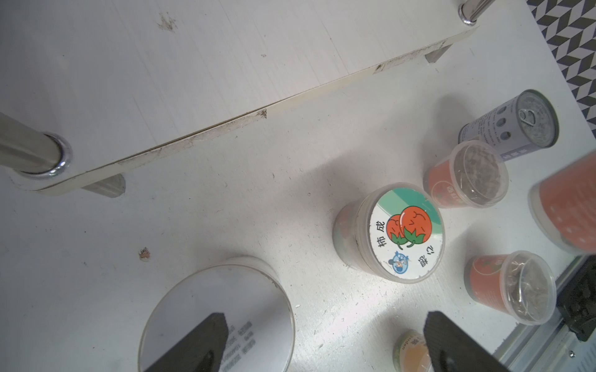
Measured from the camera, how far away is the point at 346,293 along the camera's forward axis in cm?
24.8

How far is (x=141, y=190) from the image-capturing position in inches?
8.24

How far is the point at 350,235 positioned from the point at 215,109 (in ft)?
0.523

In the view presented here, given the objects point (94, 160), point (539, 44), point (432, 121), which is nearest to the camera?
point (94, 160)

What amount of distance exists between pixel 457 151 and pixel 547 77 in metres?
0.394

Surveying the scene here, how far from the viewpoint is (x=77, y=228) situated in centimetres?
19.2

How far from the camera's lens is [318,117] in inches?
10.82

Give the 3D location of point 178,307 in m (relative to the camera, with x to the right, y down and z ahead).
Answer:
(-0.080, 0.058, 0.120)

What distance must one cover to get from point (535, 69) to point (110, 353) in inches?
30.20

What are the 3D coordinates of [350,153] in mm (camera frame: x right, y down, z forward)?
(47, -58, 279)

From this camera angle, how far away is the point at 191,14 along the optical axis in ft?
0.602

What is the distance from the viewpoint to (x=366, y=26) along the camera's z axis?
0.768ft

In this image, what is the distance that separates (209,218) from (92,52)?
150 mm

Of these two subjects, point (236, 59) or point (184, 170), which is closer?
point (236, 59)

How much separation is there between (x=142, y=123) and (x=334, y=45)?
0.191 metres

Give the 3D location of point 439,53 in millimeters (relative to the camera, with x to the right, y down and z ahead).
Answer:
(193, -217, 329)

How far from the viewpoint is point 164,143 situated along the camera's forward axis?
162mm

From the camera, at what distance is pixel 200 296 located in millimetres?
124

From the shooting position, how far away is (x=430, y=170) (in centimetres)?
29.7

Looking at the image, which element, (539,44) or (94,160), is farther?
(539,44)

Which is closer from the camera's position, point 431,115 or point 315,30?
point 315,30

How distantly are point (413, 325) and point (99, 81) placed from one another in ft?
1.256

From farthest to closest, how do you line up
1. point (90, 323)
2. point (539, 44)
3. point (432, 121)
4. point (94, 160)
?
point (539, 44), point (432, 121), point (90, 323), point (94, 160)
